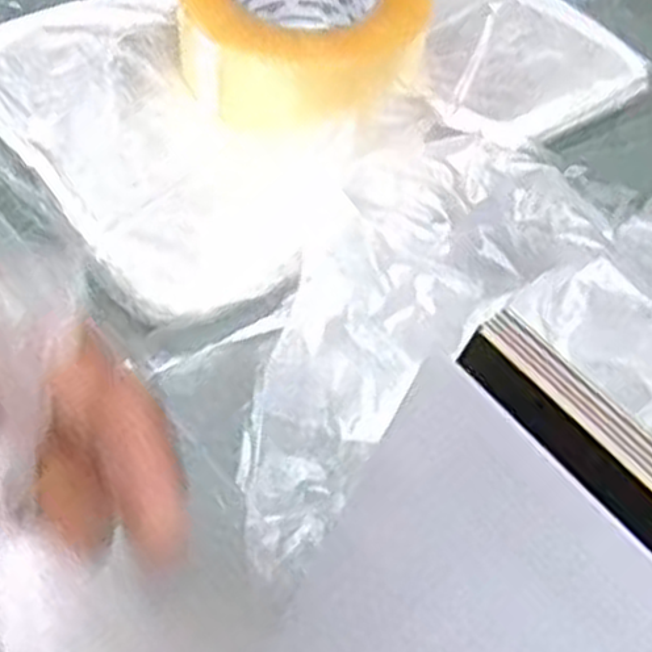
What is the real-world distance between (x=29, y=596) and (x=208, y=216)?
323mm

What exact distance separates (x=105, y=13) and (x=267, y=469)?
0.973ft

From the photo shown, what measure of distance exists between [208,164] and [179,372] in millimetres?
112

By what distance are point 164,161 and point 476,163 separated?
0.519ft

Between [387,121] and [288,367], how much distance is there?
4.84 inches

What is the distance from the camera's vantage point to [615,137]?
58.7 cm

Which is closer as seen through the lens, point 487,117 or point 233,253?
point 233,253

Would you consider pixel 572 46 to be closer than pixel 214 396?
No

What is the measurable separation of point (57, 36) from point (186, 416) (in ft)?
0.805

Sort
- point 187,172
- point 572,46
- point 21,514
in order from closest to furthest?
point 21,514, point 187,172, point 572,46

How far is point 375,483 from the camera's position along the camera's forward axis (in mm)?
254

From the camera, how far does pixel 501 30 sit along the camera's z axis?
1.985 ft

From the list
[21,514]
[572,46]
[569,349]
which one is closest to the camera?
[21,514]

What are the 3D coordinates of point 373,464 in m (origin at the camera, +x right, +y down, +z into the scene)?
(0.012, 0.033, 0.253)

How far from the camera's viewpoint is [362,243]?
469mm

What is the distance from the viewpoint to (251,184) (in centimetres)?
50.4

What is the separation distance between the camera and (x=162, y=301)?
47.3cm

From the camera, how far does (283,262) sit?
48.5 cm

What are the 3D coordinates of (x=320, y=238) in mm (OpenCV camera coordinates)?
(-3, -40, 479)

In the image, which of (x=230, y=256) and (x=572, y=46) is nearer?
(x=230, y=256)

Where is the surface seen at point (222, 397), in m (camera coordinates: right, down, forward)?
(-0.046, 0.031, 0.461)

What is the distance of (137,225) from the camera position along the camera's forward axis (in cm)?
49.1

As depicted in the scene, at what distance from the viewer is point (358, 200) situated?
47.2cm
